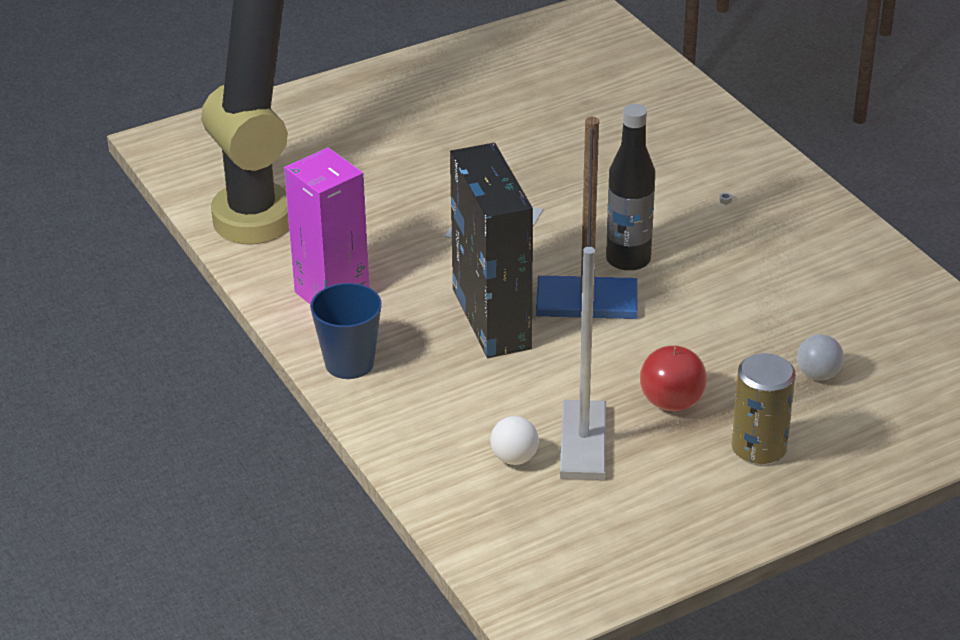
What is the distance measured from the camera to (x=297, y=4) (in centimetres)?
486.9

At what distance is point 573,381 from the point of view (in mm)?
2550

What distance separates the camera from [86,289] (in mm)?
4017

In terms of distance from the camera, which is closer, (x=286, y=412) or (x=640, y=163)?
(x=640, y=163)

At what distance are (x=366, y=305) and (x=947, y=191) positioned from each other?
203.0 cm

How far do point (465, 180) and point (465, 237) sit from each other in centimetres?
8.9

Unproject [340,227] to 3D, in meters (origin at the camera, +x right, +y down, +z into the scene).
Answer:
(-0.174, -0.115, 2.582)

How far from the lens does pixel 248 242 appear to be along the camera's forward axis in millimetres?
2773

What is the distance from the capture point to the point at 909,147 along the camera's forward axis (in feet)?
14.358

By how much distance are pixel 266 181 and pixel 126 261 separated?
139.7 cm

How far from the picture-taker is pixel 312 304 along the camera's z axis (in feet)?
8.280

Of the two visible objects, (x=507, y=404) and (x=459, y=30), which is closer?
(x=507, y=404)

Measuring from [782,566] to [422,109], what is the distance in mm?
1015

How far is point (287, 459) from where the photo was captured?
3629 mm

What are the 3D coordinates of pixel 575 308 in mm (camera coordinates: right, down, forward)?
(122, -15, 2640)

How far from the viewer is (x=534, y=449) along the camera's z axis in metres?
2.410

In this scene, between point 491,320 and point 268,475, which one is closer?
point 491,320
